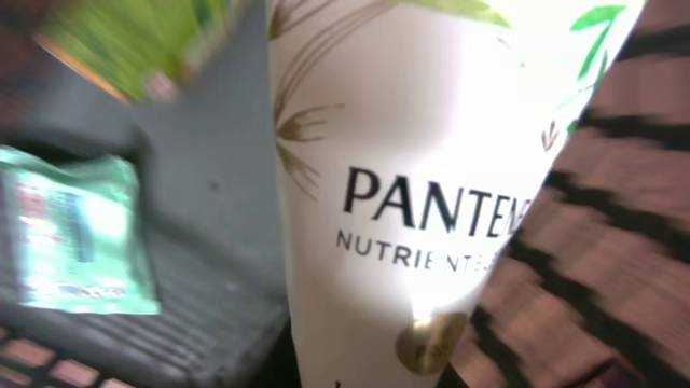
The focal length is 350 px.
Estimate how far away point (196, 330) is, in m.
0.298
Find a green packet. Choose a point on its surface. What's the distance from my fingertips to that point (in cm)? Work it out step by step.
Where the fingertips would meet: at (342, 317), depth ≈ 9.5 cm
Green packet: at (70, 201), depth ≈ 22.4 cm
Forward = object depth − fingertip depth = 22.4 − 9.5 = 12.9 cm
Right of the fingertips ≈ -17.8 cm
Down from the fingertips ≈ -2.9 cm
Distance = √(forward² + right² + down²) = √(12.9² + (-17.8)² + (-2.9)²) = 22.2 cm
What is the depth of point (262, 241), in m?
0.277
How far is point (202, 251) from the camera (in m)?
0.276
